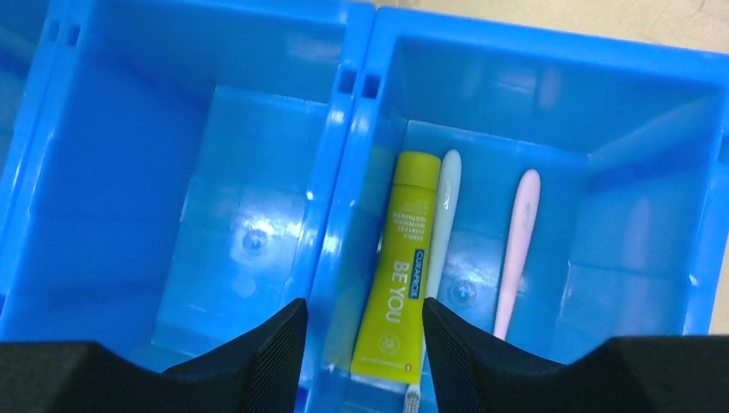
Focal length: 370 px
| required lateral move for the green tube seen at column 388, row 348 | right |
| the green tube along-axis offset from the jaw tips | 0.035 m |
